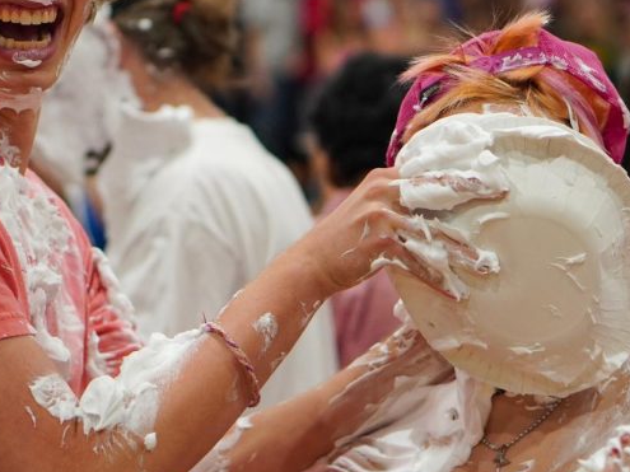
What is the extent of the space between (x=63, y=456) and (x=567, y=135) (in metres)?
0.70

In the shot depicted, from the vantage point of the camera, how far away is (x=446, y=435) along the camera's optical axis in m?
2.01

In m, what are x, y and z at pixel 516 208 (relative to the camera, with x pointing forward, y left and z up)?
(1.76, -0.24, 0.03)

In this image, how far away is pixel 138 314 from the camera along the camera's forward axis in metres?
3.13

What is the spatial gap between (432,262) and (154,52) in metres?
1.84

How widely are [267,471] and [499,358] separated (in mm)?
450

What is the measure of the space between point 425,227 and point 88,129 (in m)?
1.90

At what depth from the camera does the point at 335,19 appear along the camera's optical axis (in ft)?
32.3

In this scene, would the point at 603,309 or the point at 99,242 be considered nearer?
the point at 603,309

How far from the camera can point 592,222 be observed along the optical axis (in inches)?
70.1

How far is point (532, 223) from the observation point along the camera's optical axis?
1762mm

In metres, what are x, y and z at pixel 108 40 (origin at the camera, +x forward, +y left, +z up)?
(3.48, 0.49, 0.46)

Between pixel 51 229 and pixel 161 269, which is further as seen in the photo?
pixel 161 269

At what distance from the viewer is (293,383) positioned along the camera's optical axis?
3239mm

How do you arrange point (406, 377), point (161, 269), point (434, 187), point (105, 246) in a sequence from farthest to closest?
point (105, 246), point (161, 269), point (406, 377), point (434, 187)

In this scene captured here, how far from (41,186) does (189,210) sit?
3.91 ft

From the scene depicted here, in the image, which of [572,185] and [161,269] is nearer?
[572,185]

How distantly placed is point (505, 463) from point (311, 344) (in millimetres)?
1318

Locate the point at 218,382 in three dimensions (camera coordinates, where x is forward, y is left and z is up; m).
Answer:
(1.72, 0.11, -0.17)

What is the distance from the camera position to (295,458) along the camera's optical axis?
6.93ft

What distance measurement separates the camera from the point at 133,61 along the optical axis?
3483 millimetres

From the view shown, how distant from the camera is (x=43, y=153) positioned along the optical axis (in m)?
3.50

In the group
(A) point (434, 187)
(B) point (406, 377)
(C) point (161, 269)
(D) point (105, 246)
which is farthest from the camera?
(D) point (105, 246)
